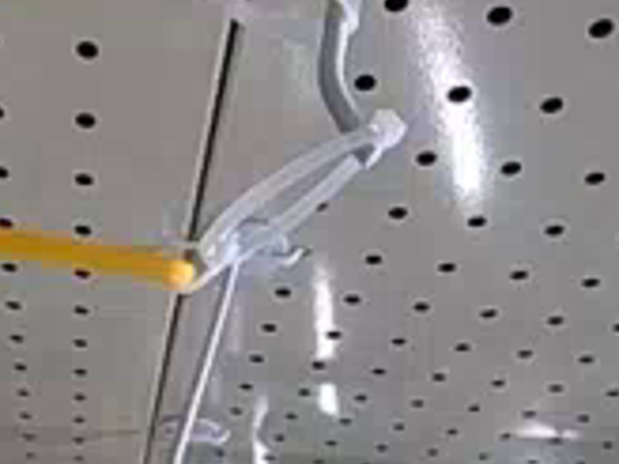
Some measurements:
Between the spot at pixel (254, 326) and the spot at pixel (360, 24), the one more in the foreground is the spot at pixel (360, 24).
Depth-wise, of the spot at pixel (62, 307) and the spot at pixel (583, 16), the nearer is the spot at pixel (583, 16).
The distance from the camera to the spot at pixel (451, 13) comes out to 231 millimetres.
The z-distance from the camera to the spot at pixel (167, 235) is 301 millimetres.
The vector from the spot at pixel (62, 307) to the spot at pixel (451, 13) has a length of 200 millimetres.
